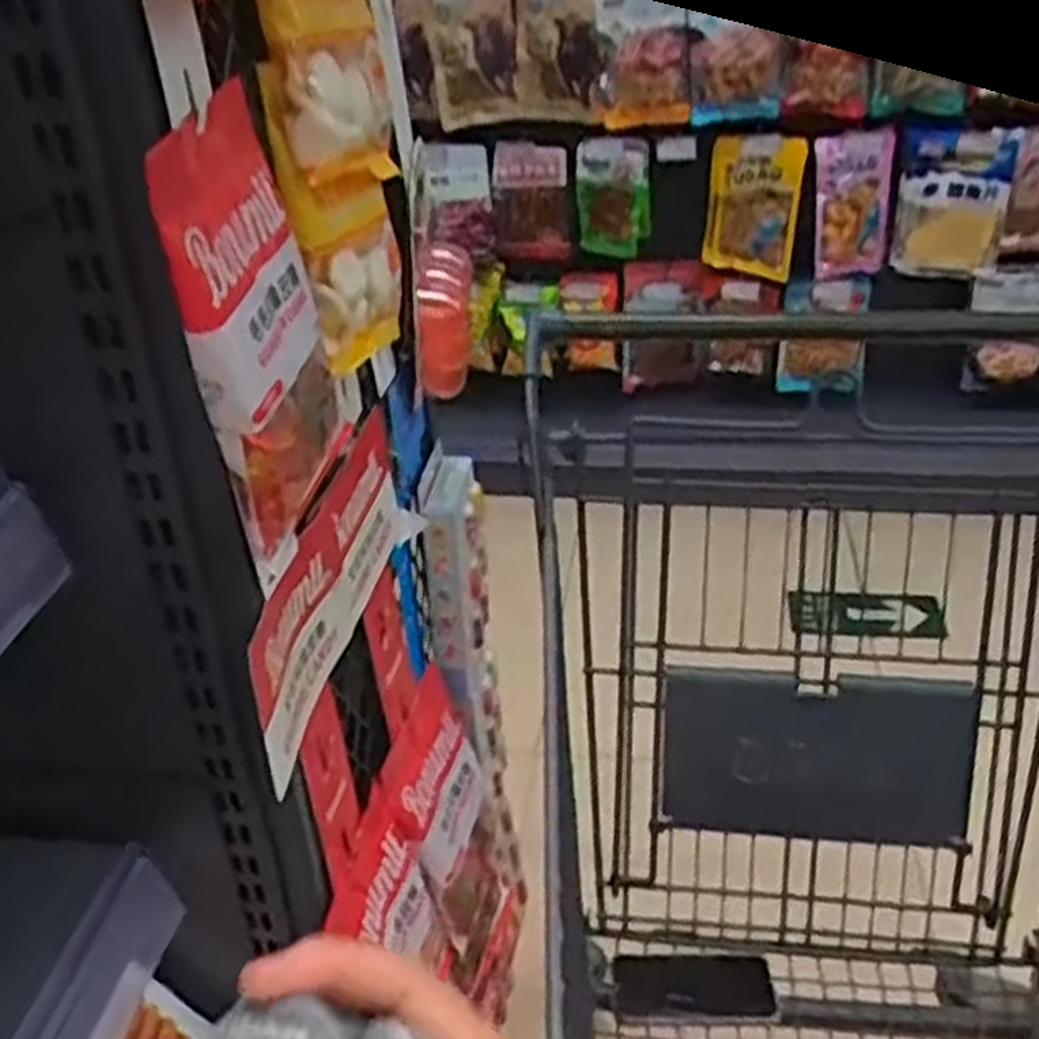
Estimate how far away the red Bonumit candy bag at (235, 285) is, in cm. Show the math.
Opposite edges: (187, 113), (298, 524)
True span ≈ 19.3 cm
Span in the image = √((298 - 187)² + (524 - 113)²) = 426 px
Focal length ≈ 1090 px
Depth = focal length × true span / span in the image = 1090 × 19.3 / 426 = 49.4 cm
